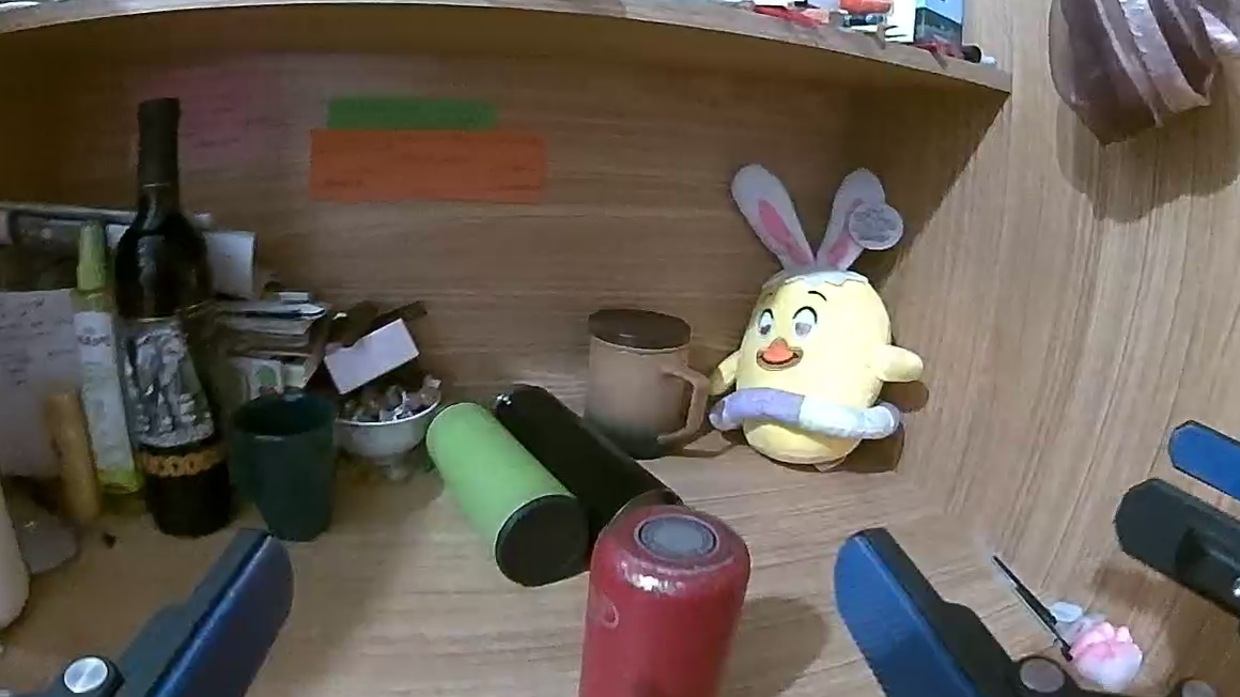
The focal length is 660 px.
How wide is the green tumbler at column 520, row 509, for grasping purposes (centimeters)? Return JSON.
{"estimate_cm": 6}
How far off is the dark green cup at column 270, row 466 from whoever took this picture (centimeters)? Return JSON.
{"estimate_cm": 39}
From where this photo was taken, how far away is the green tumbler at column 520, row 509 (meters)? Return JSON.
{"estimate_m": 0.38}
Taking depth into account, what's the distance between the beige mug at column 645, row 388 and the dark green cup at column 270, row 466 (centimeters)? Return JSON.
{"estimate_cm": 31}
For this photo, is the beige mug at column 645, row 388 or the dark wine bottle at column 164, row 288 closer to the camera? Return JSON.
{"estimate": "dark wine bottle"}
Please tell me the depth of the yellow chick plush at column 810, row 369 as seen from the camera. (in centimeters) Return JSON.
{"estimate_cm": 53}
